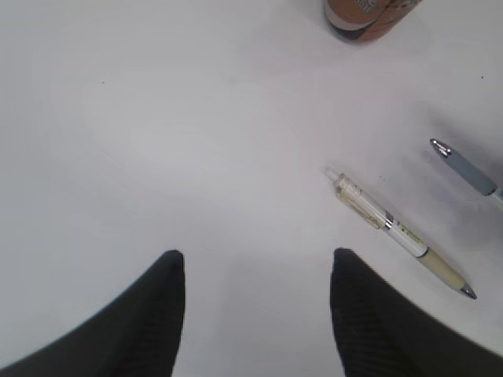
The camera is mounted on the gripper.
Would the gripper be moving away from the pen seen at (350, 194) if it shifted to the right? Format: JSON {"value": false}
With respect to the coffee bottle seen at (358, 20), does the pen seen at (350, 194) appear down or up in the frame? Format: JSON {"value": "down"}
From the coffee bottle seen at (358, 20), is the gripper toward the left or right edge of the image? Format: JSON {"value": "left"}
